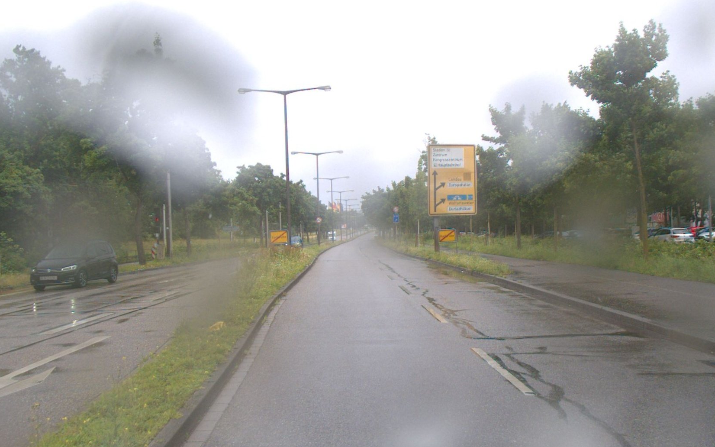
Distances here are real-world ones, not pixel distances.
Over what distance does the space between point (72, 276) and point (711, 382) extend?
75.4 ft

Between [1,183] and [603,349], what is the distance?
57.1 m

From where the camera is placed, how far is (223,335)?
364 inches

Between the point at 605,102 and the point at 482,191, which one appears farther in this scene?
the point at 482,191

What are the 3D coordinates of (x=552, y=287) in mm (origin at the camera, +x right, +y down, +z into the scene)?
(4936, 1550, 17665)

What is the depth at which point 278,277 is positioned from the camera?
20199mm

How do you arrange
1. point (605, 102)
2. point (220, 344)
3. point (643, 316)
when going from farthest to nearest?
point (605, 102) > point (643, 316) > point (220, 344)

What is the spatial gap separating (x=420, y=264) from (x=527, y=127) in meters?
9.09

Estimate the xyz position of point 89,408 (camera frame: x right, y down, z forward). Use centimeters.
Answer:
(-217, 143, 566)

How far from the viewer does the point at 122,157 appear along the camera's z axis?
4153cm

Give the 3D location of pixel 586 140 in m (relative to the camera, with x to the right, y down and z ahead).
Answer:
(8.83, -3.06, 26.85)

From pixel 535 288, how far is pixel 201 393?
13.7m

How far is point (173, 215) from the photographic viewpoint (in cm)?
5043

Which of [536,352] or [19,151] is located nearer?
[536,352]

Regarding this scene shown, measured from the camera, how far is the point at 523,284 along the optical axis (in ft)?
65.4

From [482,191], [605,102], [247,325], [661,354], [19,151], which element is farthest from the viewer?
[19,151]

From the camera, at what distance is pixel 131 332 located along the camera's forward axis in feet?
36.6

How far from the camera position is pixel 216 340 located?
8.64 meters

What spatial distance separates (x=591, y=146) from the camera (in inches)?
997

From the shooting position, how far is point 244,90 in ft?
142

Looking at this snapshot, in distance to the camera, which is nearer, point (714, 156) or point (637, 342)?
point (637, 342)

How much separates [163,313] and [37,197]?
53204 millimetres

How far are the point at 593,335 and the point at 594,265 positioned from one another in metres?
14.8
